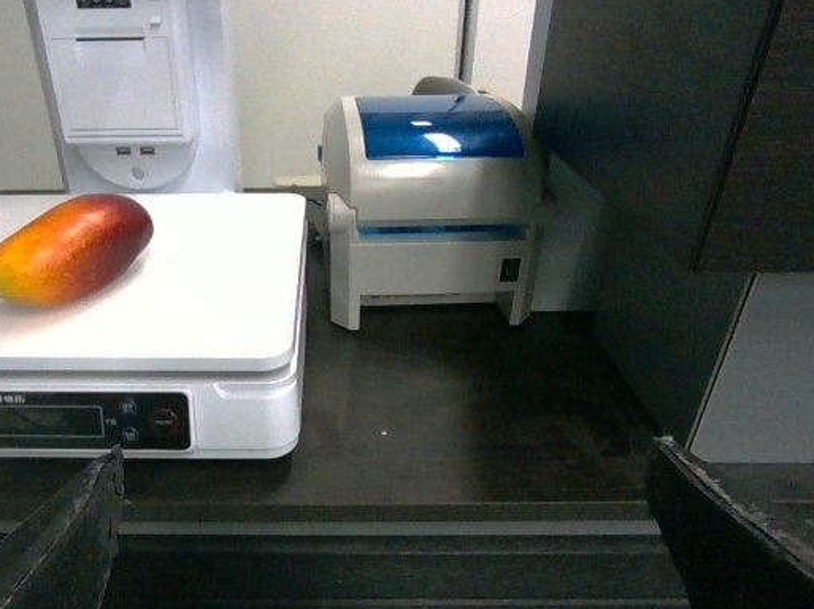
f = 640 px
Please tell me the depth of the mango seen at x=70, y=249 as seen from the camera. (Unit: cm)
approximately 39.2 cm
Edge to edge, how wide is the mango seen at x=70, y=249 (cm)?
approximately 5.9 cm
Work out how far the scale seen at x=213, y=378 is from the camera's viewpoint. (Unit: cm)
approximately 37.2 cm
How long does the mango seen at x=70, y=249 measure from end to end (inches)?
approximately 4.4 in
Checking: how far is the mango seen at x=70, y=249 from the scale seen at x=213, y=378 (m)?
approximately 0.121 m
